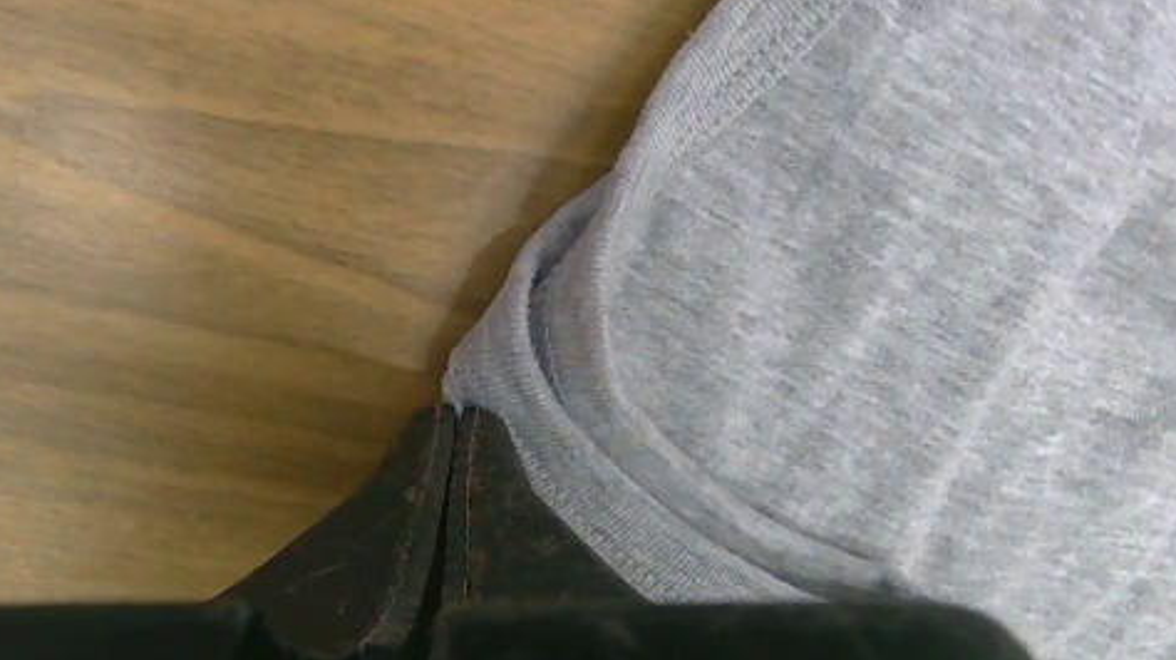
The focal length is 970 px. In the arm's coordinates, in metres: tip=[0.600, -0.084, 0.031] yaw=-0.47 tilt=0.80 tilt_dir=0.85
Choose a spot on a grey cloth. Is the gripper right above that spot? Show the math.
Grey cloth: pixel (914, 301)
Going straight down, the gripper lands at: (460, 427)
Gap right in the picture ~ 0.074 m
Gap up in the picture ~ 0.018 m
Picture right, in the arm's axes = (cos(yaw), sin(yaw)) = (cos(-0.47), sin(-0.47)) = (0.892, -0.453)
Picture up, in the arm's axes = (-sin(yaw), cos(yaw)) = (0.453, 0.892)
Move = gap right * picture right + gap up * picture up = 0.074 * (0.892, -0.453) + 0.018 * (0.453, 0.892) = (0.074, -0.017) m
Target = tip + move = (0.600, -0.084) + (0.074, -0.017) = (0.674, -0.101) m
Length of the move = sqrt(0.074**2 + (-0.017)**2) = 0.076 m
Lined up (within 0.02 m)? 0.076 >= 0.02, so no
